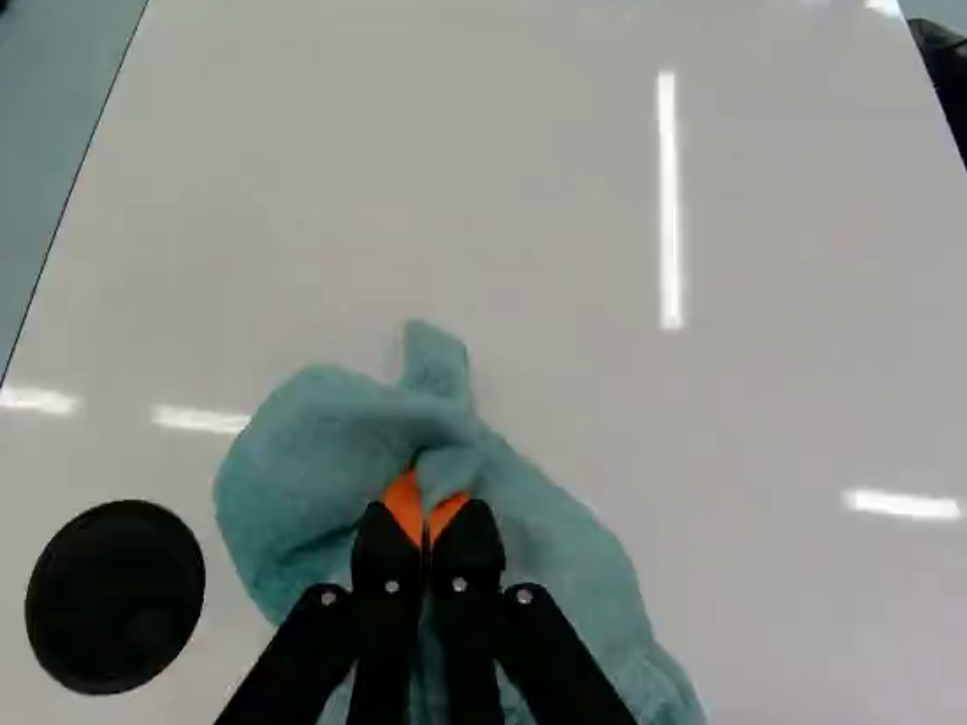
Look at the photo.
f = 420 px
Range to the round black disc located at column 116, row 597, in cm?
about 20.2 centimetres

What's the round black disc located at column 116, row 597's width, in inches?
about 3.5 inches

